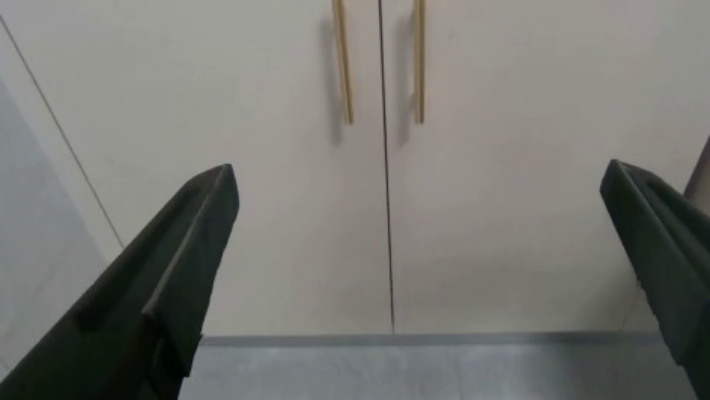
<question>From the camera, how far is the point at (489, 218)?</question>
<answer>26.0 inches</answer>
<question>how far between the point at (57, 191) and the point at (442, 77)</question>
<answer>20.0 inches</answer>
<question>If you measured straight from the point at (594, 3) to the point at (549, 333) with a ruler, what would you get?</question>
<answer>22.1 inches</answer>
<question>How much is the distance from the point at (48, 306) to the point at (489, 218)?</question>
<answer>22.9 inches</answer>
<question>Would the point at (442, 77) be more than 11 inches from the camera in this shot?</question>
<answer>yep</answer>
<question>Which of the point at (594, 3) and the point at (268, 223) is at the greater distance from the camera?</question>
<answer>the point at (268, 223)</answer>
